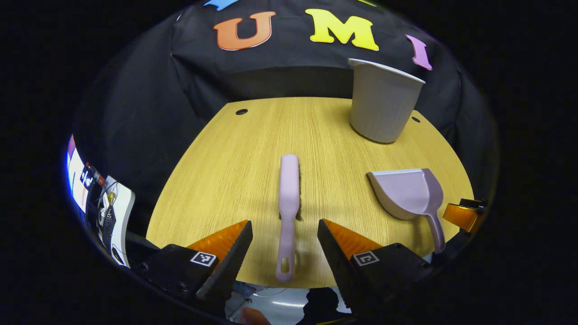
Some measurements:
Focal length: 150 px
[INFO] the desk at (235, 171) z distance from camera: 36 cm
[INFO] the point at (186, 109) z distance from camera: 73 cm
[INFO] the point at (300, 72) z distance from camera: 64 cm
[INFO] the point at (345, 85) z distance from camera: 65 cm
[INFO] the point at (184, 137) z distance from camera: 84 cm
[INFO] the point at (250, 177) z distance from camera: 34 cm
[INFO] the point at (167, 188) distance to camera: 33 cm
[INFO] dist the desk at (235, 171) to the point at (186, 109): 80 cm
